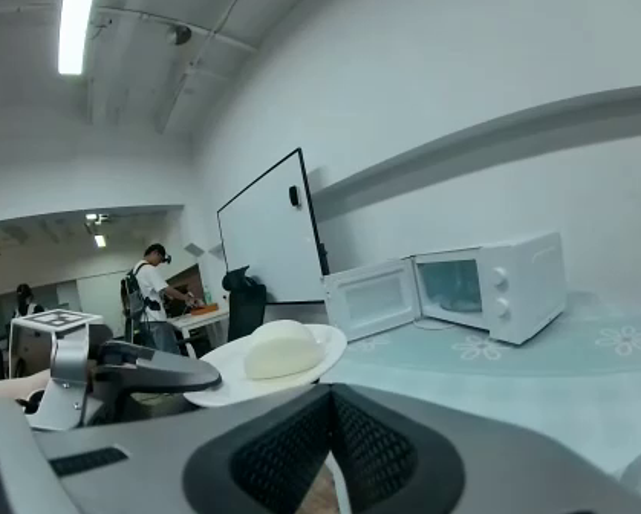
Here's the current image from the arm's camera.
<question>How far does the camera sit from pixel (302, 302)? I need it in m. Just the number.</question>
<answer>1.42</answer>
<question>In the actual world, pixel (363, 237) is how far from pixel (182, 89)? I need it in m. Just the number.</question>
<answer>2.59</answer>
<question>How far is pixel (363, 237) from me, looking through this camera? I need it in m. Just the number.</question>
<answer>1.43</answer>
